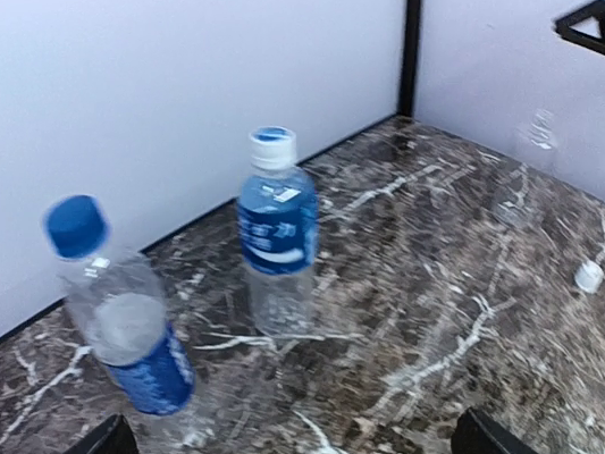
(1) Suppose someone rolled the blue-labelled bottle at (277, 201) directly at the blue cap at (75, 224). Would it head toward the right or left of the photo?
[1] right
[2] left
Solution: [2]
(2) If the box drawn around the blue cap at (75, 224) is expanded until it covers the blue-labelled bottle at (277, 201) too, which vertical edge of the box stays where it was, the left or right one?
[1] left
[2] right
Solution: [1]
